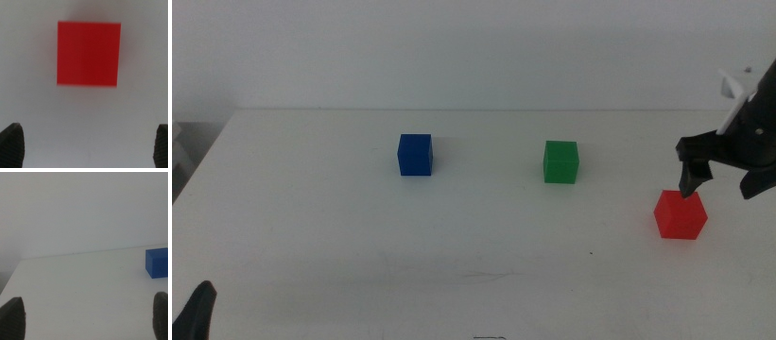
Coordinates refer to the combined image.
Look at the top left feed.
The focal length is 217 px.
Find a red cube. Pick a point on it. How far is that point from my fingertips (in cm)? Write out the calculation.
Where the fingertips would meet: pixel (89, 139), depth ≈ 11.9 cm
Red cube: pixel (89, 53), depth ≈ 17.2 cm
Forward = object depth - fingertip depth = 17.2 - 11.9 = 5.3 cm
Right of the fingertips ≈ 0.3 cm
Down from the fingertips ≈ -5.3 cm
Distance = √(forward² + right² + down²) = √(5.3² + 0.3² + (-5.3)²) = 7.5 cm
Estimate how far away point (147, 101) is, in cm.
23.3
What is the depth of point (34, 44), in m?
0.22
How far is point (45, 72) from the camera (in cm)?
22.9
